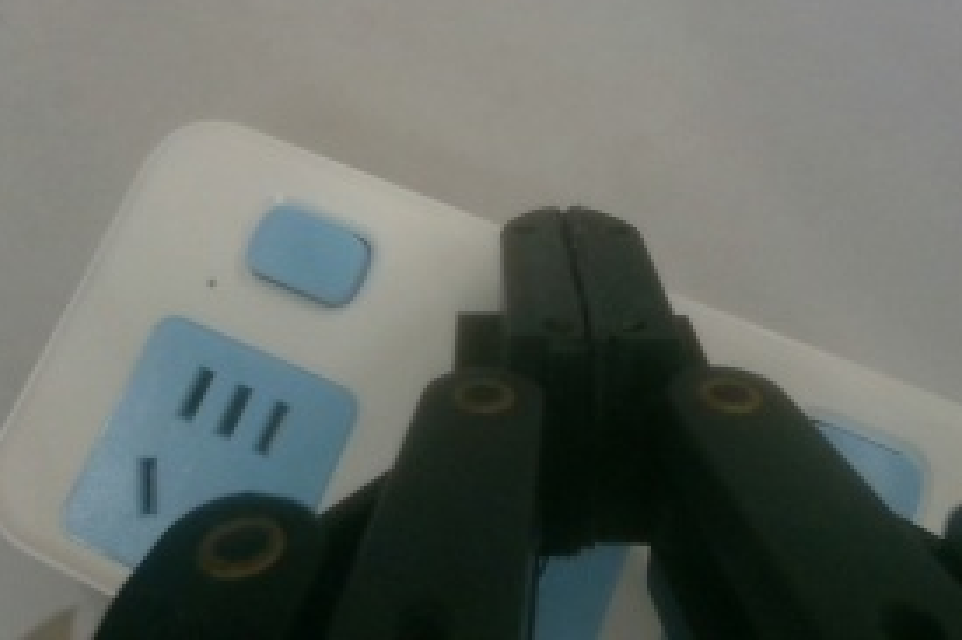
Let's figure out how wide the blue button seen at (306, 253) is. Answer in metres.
0.012

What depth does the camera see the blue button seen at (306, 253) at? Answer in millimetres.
116

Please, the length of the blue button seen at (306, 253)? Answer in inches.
0.8

